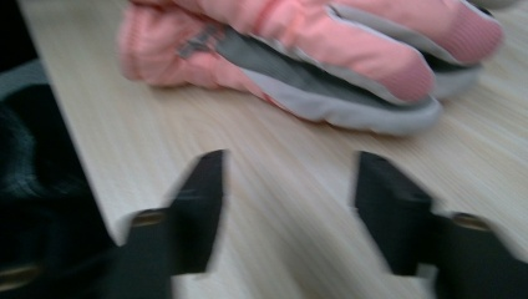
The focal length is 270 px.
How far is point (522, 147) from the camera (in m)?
0.139
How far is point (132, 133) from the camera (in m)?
0.180
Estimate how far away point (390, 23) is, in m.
0.123
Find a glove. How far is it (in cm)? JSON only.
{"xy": [181, 49], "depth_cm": 16.3}
